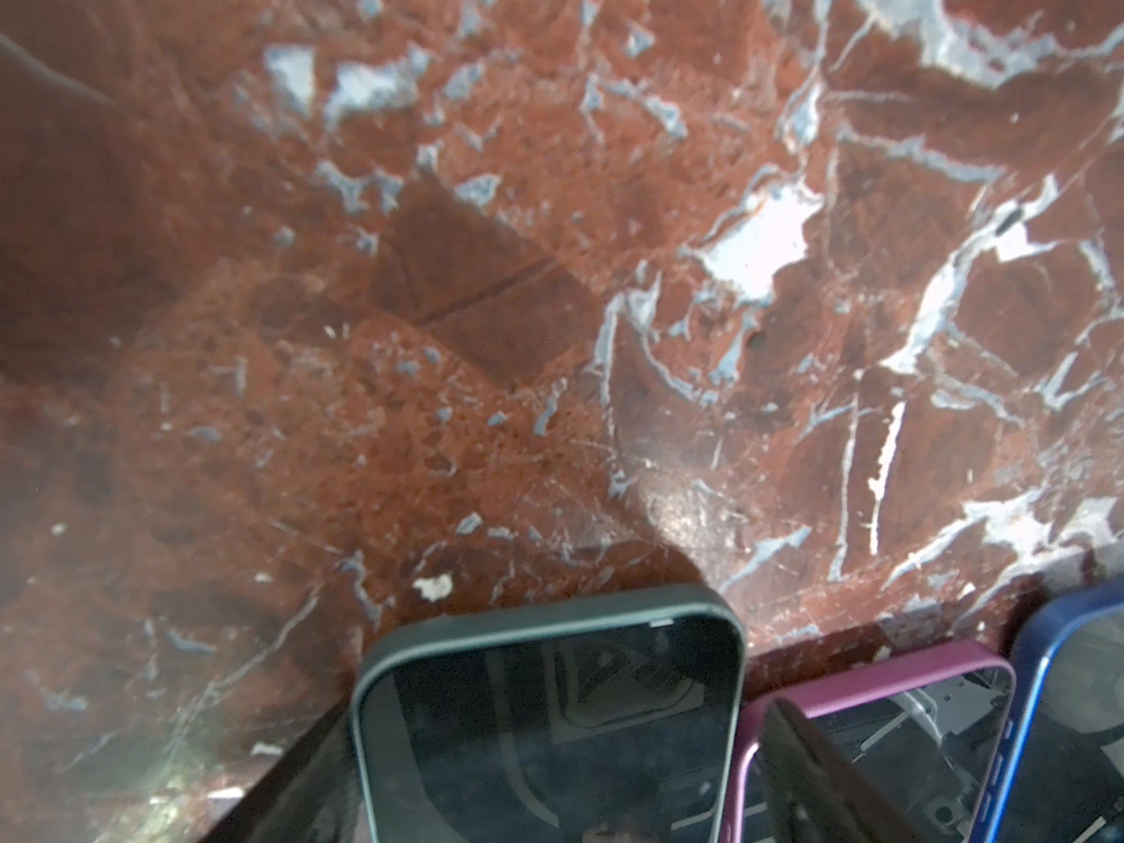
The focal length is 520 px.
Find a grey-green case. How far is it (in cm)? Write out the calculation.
Position in the image: (544, 774)
Opposite edges: (352, 742), (729, 742)
Apparent size = 729 - 352 = 377 px
True size ≈ 7.2 cm
Depth = focal length · true size / apparent size = 520 · 7.2 / 377 = 9.9 cm
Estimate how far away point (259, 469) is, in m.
0.078
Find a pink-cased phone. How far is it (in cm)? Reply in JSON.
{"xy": [887, 686], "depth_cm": 11.1}
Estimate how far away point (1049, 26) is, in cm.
8.5
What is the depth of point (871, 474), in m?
0.106
